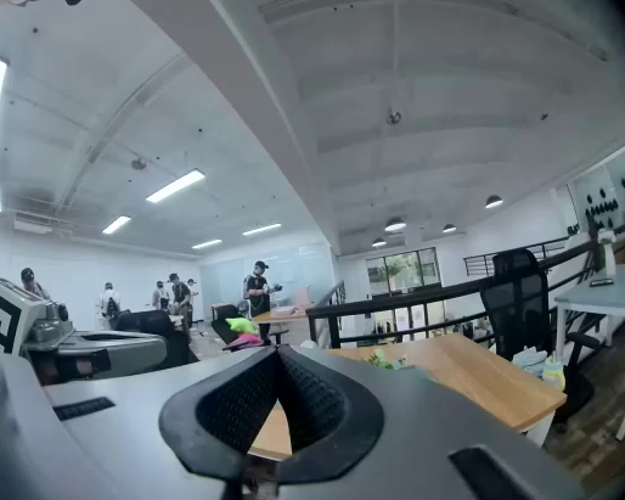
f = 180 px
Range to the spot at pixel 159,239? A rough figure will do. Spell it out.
Four hundred eighty-one centimetres

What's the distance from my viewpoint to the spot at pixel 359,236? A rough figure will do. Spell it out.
Seven hundred thirty-six centimetres

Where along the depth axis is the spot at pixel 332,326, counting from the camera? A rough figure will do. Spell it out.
One hundred nineteen centimetres

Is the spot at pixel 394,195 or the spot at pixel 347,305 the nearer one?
The spot at pixel 347,305

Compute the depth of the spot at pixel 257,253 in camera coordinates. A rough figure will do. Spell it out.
Six hundred centimetres

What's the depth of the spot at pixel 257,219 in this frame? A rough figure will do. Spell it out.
Five hundred seventy-two centimetres

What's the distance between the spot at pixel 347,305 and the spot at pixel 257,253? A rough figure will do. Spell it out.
Five hundred twenty-five centimetres

